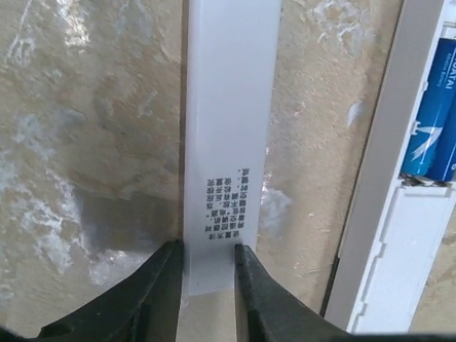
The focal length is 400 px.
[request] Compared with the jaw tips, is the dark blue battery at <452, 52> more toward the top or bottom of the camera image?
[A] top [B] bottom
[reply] [A]
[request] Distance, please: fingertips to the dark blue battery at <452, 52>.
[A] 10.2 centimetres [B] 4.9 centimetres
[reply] [A]
